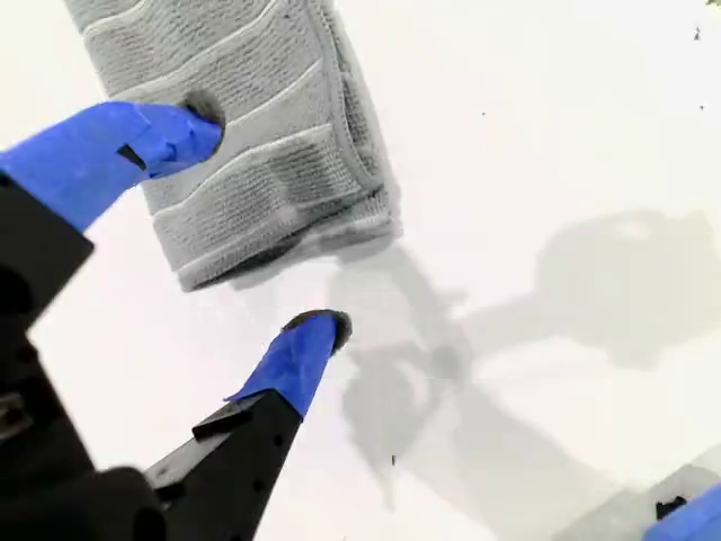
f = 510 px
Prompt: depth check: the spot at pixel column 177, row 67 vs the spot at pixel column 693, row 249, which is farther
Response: spot at pixel column 177, row 67

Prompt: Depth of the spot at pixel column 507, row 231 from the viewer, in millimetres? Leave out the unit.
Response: 165

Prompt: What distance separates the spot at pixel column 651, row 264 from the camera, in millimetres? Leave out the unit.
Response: 153

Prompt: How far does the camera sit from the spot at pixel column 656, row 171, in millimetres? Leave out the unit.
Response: 149

